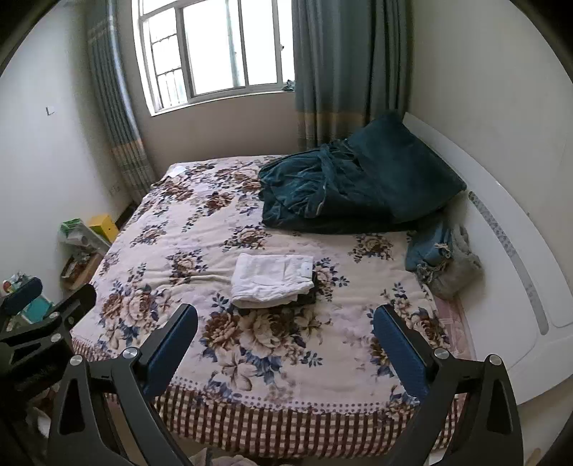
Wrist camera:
i need the depth for the spot at pixel (303, 410)

19.7 inches

i need the depth for the spot at pixel (344, 114)

56.6 inches

i need the depth for the spot at pixel (443, 123)

33.3 inches

i need the depth for the spot at pixel (339, 313)

28.6 inches

i need the depth for the spot at pixel (297, 325)

27.8 inches

i need the depth for the spot at pixel (360, 77)

46.2 inches

